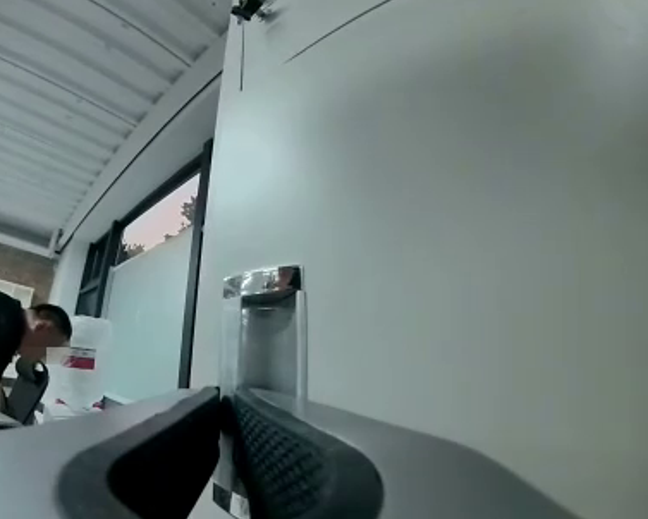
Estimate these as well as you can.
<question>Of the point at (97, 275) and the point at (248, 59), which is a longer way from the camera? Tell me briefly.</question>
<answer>The more distant is the point at (97, 275).</answer>
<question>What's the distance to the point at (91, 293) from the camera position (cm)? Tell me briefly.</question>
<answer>Roughly 218.4 cm.</answer>
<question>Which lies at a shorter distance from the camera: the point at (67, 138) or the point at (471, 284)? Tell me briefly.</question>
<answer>The point at (471, 284) is closer to the camera.</answer>
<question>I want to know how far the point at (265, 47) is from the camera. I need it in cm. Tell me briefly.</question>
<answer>About 20.6 cm.</answer>
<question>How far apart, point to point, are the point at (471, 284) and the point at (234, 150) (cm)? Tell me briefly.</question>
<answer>Close to 16.6 cm.</answer>
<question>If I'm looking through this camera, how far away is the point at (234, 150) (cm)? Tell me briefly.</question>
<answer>Maybe 17.4 cm.</answer>
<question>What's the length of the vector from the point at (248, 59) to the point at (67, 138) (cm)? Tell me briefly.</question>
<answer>About 249.0 cm apart.</answer>
